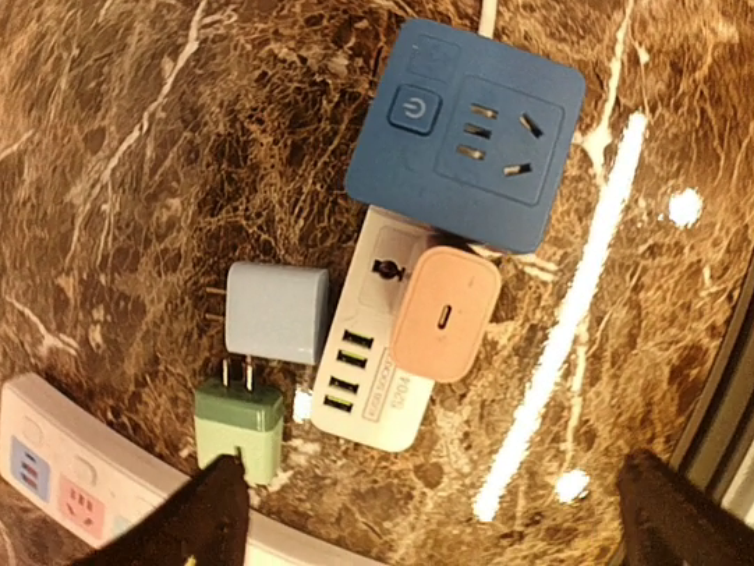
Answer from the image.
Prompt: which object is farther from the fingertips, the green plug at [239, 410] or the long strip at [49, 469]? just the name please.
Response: the long strip

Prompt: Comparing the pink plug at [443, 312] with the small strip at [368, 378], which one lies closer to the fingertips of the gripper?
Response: the pink plug

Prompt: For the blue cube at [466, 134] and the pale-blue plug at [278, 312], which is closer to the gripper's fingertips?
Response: the blue cube

